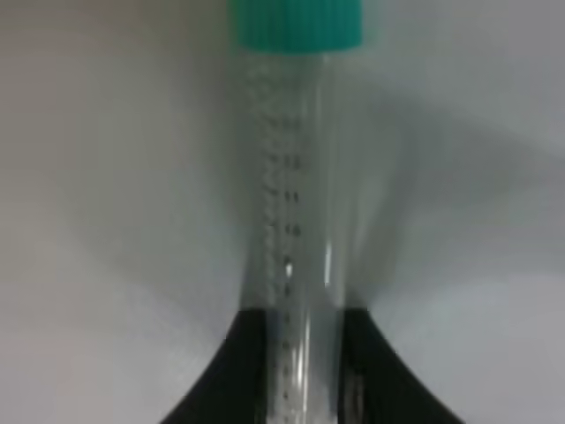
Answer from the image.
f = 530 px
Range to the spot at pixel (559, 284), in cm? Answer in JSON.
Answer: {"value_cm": 10.9}
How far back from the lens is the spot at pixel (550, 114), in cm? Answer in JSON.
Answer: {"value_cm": 9.7}
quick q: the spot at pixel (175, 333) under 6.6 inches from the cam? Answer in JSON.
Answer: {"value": true}
